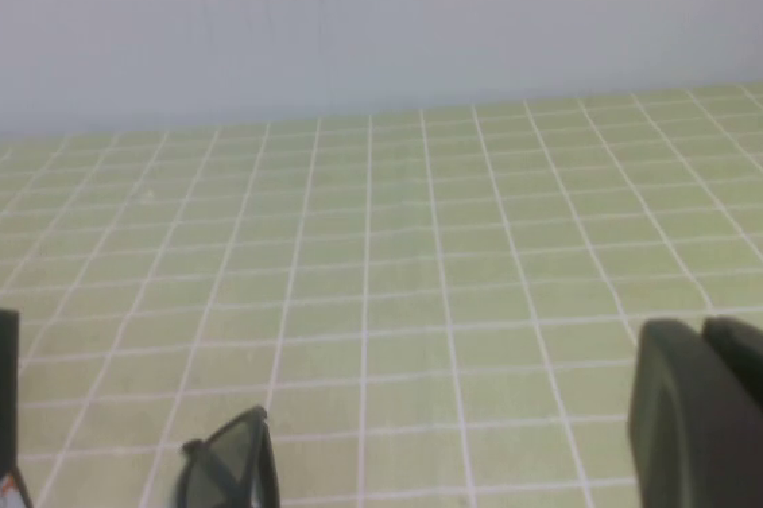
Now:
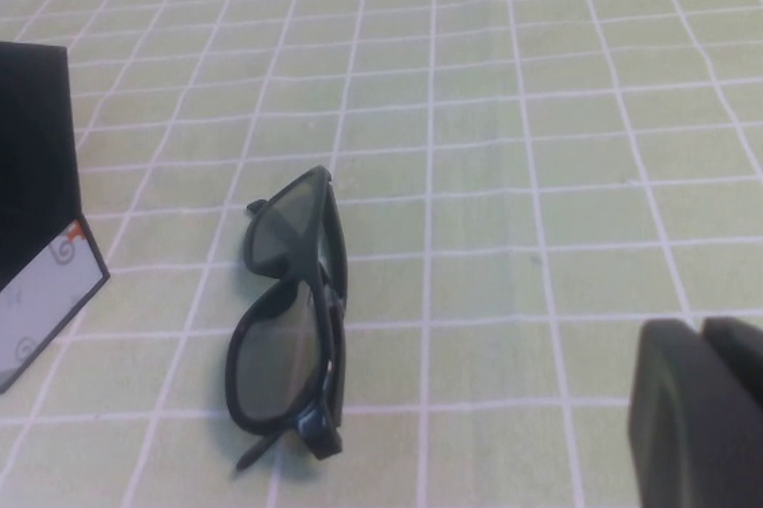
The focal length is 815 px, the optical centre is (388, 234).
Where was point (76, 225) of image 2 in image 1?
[9, 478]
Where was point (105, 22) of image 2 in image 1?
[52, 245]
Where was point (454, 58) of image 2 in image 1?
[386, 286]
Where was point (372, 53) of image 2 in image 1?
[309, 280]
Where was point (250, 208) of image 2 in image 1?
[184, 447]
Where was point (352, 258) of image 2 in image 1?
[286, 501]
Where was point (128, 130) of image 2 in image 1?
[67, 360]
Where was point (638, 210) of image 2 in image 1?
[558, 448]
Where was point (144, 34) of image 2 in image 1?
[90, 258]
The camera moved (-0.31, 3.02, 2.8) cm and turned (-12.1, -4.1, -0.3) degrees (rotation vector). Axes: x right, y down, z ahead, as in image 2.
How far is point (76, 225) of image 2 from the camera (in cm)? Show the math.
Same point in image 1: (9, 478)
Lens distortion: small
With the camera's turn undone = (9, 478) rotated by (12.1, 4.1, 0.3) degrees = (90, 293)
Parallax in y = 293 - 225 = 68 px
Pixels from centre = 293 - 234 = 59 px
Depth = (focal length * move down - pixels from centre * move ahead) / parallax = (815 * 3.02 - 59 * 2.8) / 68 = (2461.3 - 165.2) / 68 = 2296.1 / 68 = 33.8 cm
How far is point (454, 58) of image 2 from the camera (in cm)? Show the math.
Same point in image 1: (386, 286)
Lens distortion: small
With the camera's turn undone = (386, 286) rotated by (12.1, 4.1, 0.3) degrees = (445, 113)
Parallax in y = 113 - 58 = 55 px
Pixels from centre = 113 - 234 = -121 px
Depth = (focal length * move down - pixels from centre * move ahead) / parallax = (815 * 3.02 - (-121) * 2.8) / 55 = (2461.3 - (-338.8)) / 55 = 2800.1 / 55 = 50.9 cm
